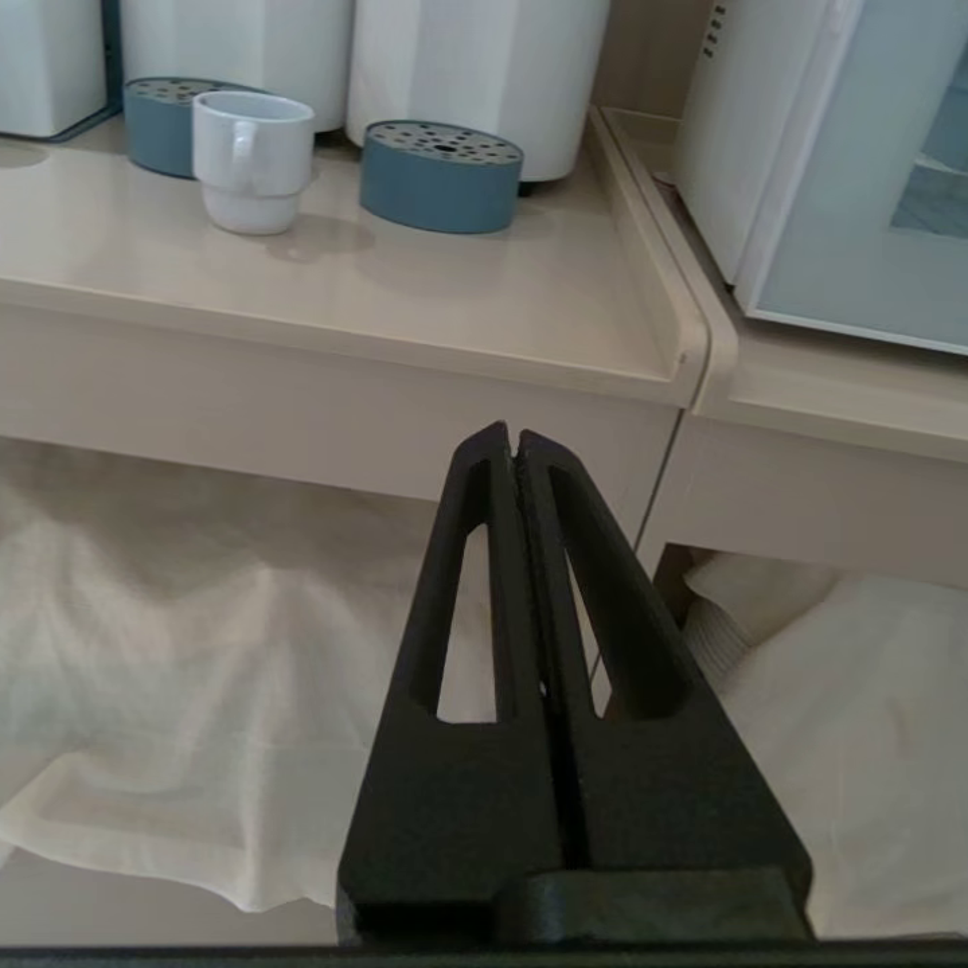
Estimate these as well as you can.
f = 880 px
Could you tell me the width of the white cup at (x=254, y=129)? Answer in a sentence. To fit around the white cup at (x=254, y=129), the fingers should spread 72 mm.
Quick one: the white cloth at (x=69, y=636) or the white cup at (x=254, y=129), which is farther out from the camera? Answer in a sentence. Between the white cup at (x=254, y=129) and the white cloth at (x=69, y=636), the object deeper in the scene is the white cloth.
distance from the white cloth at (x=69, y=636) to the white cup at (x=254, y=129)? Answer in a sentence. The estimated distance from the white cup at (x=254, y=129) to the white cloth at (x=69, y=636) is 447 mm.
